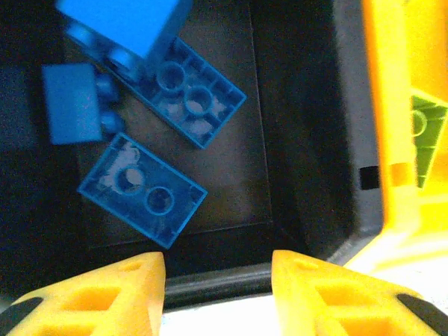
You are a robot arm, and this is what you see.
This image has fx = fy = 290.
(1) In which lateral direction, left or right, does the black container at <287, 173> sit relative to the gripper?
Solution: Right.
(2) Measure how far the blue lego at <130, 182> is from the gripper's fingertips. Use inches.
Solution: Approximately 2.3 inches.
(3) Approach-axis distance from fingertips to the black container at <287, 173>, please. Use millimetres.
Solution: Approximately 49 millimetres.
